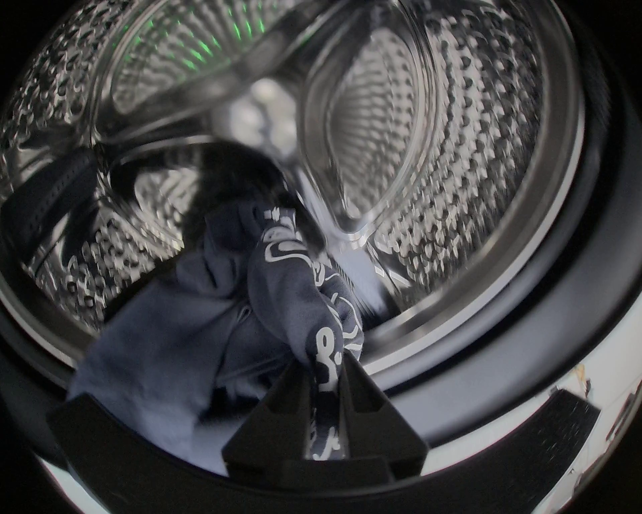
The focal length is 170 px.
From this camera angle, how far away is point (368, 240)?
1.040 feet

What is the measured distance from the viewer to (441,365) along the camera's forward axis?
0.304ft

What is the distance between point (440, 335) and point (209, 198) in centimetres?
29.1

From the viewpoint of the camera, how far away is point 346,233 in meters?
0.29

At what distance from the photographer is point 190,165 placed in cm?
17.1

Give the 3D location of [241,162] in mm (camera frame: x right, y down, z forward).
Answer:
(-95, -112, 182)

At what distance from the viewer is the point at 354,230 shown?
294mm

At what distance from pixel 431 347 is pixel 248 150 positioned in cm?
25.9

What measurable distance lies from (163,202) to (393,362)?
0.33 m

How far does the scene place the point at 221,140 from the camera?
15.5 centimetres

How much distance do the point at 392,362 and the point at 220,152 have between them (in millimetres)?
270

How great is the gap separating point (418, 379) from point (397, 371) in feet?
0.05

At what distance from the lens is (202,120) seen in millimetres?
132

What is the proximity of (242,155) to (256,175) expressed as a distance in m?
0.03

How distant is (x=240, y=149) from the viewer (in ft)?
0.55

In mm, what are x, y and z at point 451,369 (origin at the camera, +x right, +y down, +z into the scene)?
(89, 77, 87)

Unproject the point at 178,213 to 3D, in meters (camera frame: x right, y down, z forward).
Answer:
(-0.209, -0.063, 0.206)

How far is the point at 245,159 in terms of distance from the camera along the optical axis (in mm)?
179
